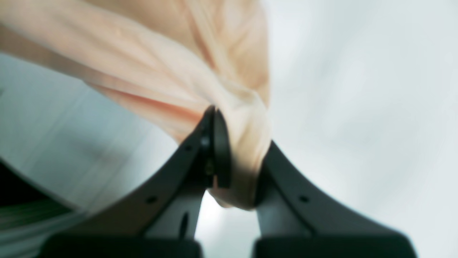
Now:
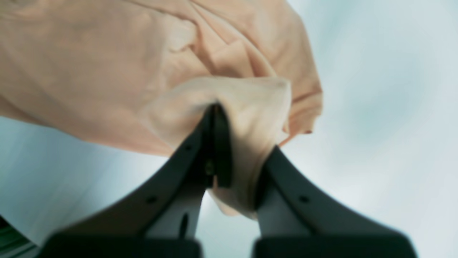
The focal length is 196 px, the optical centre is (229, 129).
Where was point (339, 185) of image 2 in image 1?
[386, 129]
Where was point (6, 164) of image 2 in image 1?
[63, 123]
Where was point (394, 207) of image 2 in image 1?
[446, 150]
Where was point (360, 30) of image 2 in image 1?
out of view
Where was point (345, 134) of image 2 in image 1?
[388, 80]
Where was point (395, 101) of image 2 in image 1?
[436, 46]
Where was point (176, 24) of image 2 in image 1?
out of view
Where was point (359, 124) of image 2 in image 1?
[401, 70]
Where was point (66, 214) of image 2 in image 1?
[118, 166]
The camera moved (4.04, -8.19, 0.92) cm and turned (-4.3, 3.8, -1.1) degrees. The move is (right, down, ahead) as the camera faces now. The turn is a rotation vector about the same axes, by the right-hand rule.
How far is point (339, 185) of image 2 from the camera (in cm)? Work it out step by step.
In image 1: (386, 129)
Lens distortion: small
Without the rotation = (386, 129) rotated by (4.3, -3.8, 1.1) degrees = (366, 117)
Parallax in y = 117 - 185 = -68 px
Pixels from centre = 117 - 129 = -12 px
Depth = (focal length * move down - pixels from centre * move ahead) / parallax = (196 * (-8.19) - (-12) * 0.92) / (-68) = (-1605.24 - (-11.04)) / (-68) = -1594.2 / (-68) = 23.4 cm
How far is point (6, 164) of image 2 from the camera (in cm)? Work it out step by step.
In image 1: (63, 123)
Lens distortion: too large to triangulate
Depth: about 26.2 cm
